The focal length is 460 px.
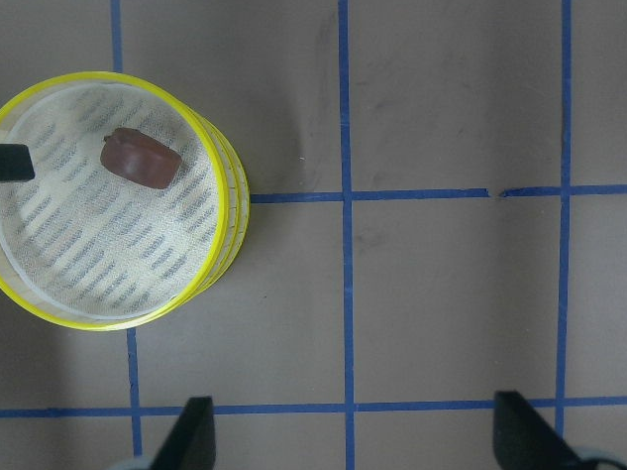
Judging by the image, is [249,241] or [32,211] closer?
[32,211]

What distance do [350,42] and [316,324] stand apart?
30.7 centimetres

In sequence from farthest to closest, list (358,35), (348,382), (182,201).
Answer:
(348,382) → (358,35) → (182,201)

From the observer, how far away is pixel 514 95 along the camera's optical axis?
48.2 centimetres

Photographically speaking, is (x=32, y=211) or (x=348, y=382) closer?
(x=32, y=211)

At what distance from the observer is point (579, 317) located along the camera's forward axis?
0.505 meters

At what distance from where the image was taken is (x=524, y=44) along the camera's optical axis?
476 mm

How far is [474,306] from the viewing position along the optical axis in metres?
0.506

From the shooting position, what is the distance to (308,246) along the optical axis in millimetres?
503

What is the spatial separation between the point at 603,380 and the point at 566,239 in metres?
0.168

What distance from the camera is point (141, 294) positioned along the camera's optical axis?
42.2 centimetres

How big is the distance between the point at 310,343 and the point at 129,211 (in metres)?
0.238

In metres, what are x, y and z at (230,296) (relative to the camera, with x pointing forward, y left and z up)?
(0.511, 0.092, -0.069)

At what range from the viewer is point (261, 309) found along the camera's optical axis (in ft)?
1.678

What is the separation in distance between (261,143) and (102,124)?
0.514ft

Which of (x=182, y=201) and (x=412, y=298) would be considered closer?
(x=182, y=201)

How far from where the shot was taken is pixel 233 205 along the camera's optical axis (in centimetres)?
41.0

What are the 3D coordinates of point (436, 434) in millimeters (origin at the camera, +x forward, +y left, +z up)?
(522, -140, -228)

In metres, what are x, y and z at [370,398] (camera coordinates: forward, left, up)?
(0.519, -0.065, -0.185)

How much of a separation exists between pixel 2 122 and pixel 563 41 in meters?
0.540

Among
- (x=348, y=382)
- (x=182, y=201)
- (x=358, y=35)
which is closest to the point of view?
(x=182, y=201)

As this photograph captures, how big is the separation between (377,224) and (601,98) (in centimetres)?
27.3

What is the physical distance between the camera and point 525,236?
49.7cm
